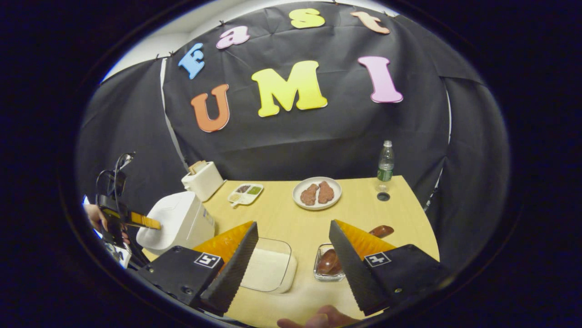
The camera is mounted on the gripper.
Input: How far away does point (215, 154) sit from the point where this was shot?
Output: 82.8 cm.
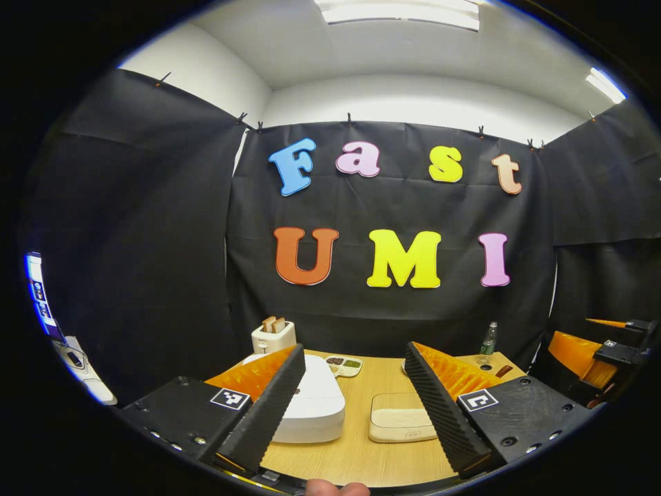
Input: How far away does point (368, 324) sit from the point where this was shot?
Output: 94.5 cm.
